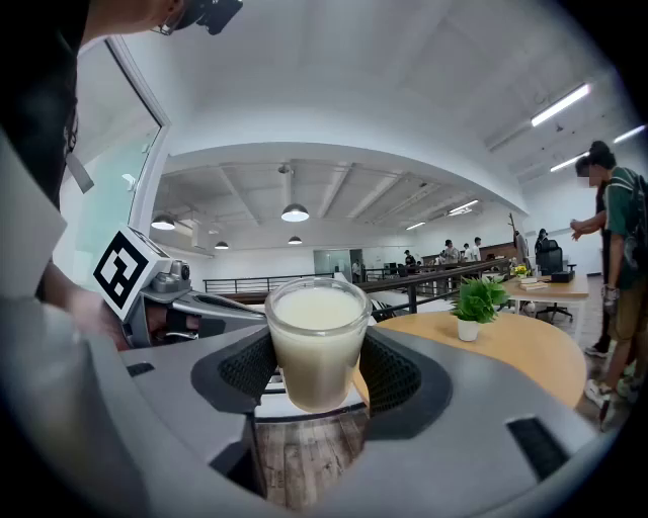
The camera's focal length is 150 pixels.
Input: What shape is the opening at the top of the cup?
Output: The opening of the cup is round.
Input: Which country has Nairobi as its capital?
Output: Nairobi is the capital of Kenya.
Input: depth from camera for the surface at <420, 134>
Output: 1.39 m
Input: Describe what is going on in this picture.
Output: A gripper is around a clear cup of milky white liquid in a large, bright room with a potted plant on a wooden table and people standing off to the right.
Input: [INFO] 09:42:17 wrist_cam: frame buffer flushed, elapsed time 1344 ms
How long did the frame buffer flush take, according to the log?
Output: The log gives an elapsed time of 1344 ms.
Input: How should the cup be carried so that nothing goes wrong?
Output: Upright, gently and slowly, to avoid spills.
